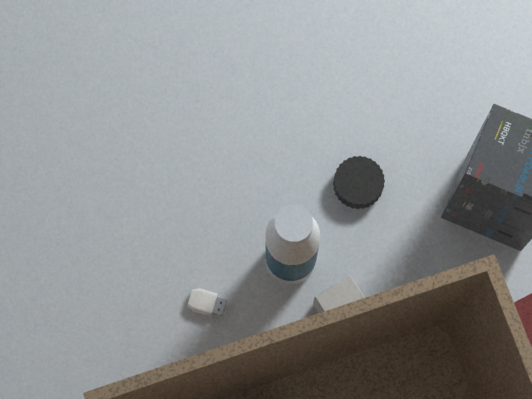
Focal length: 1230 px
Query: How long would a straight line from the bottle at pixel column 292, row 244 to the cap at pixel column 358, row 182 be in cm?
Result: Approximately 14.6 centimetres
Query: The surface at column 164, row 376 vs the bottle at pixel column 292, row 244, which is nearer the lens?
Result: The surface at column 164, row 376
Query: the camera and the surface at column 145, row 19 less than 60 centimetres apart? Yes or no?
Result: No
